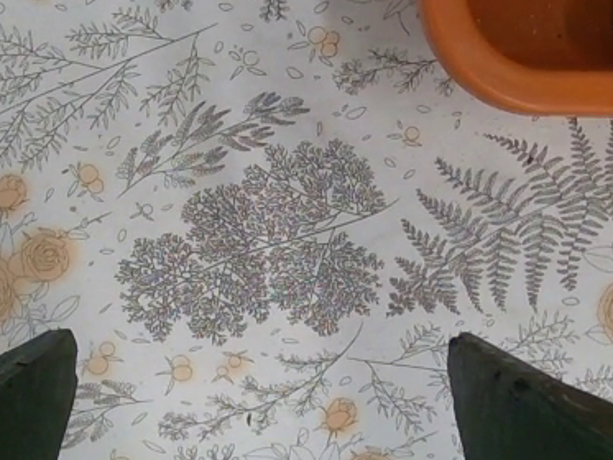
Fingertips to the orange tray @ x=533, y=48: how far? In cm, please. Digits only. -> 26.0
